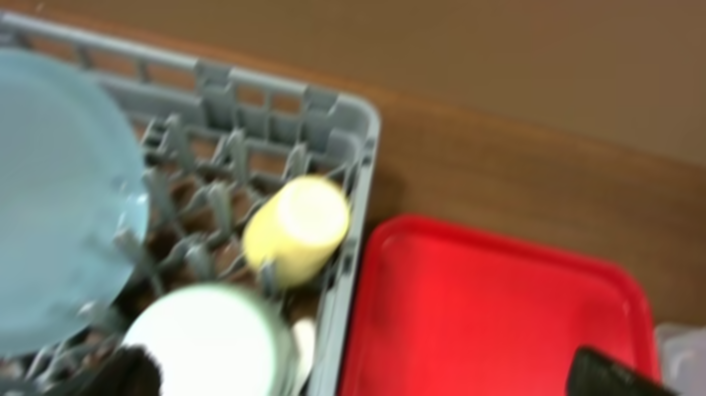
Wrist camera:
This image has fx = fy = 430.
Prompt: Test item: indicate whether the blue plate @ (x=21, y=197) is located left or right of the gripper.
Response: left

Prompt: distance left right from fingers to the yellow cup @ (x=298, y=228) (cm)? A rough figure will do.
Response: left 5

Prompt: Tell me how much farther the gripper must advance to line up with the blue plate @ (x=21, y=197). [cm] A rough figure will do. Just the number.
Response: 18

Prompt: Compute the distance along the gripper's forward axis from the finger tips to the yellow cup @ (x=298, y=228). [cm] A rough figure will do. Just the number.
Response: 20

